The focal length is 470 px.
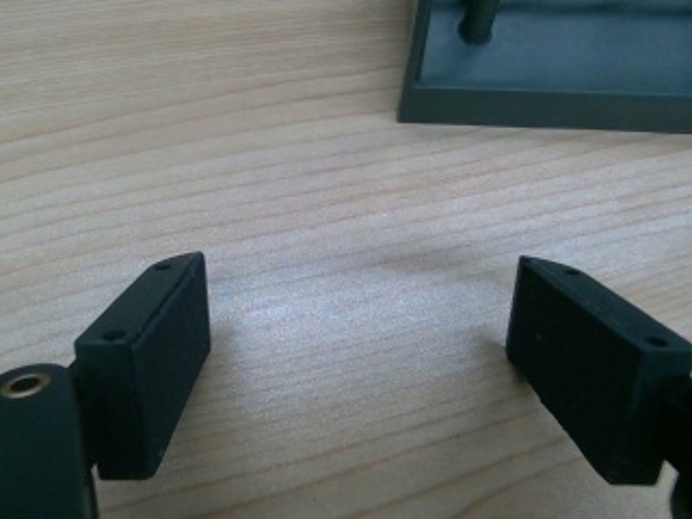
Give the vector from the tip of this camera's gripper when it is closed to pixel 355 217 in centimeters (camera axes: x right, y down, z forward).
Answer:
(0.0, -1.9, 1.3)

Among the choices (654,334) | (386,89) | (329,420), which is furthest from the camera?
(386,89)

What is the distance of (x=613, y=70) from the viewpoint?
0.139 meters

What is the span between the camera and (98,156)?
5.19 inches

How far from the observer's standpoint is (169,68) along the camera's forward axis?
151mm

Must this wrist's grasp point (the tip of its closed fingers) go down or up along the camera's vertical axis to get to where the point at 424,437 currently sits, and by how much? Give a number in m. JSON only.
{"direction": "down", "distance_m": 0.030}

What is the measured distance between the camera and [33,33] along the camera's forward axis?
0.156m

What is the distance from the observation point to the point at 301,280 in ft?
0.382

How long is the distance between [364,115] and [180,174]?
0.190 ft

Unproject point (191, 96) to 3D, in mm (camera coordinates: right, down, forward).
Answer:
(-49, -52, 145)

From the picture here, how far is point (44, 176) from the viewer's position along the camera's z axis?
0.127 meters

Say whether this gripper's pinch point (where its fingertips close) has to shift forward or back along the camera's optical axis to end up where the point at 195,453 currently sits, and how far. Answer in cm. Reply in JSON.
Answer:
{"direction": "back", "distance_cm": 1.8}

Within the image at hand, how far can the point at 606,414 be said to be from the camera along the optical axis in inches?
2.75

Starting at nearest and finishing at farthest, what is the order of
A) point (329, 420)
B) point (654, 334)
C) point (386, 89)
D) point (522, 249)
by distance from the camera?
1. point (654, 334)
2. point (329, 420)
3. point (522, 249)
4. point (386, 89)

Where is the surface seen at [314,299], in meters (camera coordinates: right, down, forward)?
(-0.008, 0.010, 0.114)

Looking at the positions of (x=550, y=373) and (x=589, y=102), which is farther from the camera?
(x=589, y=102)

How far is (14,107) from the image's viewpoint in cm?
13.9

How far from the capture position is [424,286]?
0.118 metres

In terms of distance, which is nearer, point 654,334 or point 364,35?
point 654,334

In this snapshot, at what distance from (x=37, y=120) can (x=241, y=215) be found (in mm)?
74

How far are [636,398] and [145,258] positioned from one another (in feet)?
0.347

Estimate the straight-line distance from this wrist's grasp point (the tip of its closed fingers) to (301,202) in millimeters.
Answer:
31

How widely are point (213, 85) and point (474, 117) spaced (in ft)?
0.270

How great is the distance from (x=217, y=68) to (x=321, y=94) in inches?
1.43

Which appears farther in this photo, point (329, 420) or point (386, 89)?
point (386, 89)

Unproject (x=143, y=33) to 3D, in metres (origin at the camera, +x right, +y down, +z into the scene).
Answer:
(-0.071, -0.079, 0.159)

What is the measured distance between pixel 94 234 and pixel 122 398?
0.071m
